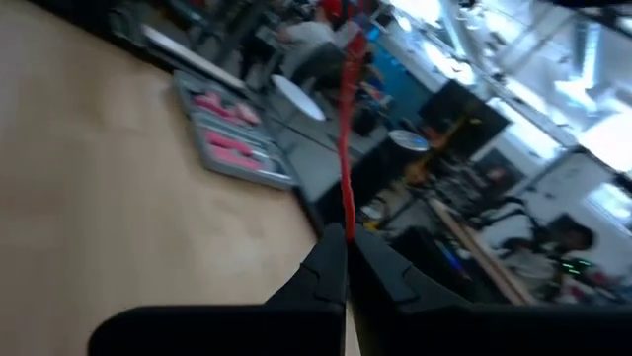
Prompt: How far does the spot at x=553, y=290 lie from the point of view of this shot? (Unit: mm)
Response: 2669 mm.

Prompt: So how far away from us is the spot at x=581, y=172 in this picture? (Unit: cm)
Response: 357.4 cm.

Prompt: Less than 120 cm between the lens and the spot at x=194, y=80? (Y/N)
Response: Y.

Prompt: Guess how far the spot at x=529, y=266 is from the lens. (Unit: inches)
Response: 107.8 in.

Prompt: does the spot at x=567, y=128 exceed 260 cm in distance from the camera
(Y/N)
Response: Y.

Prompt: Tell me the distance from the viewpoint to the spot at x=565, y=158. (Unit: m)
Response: 3.644 m.

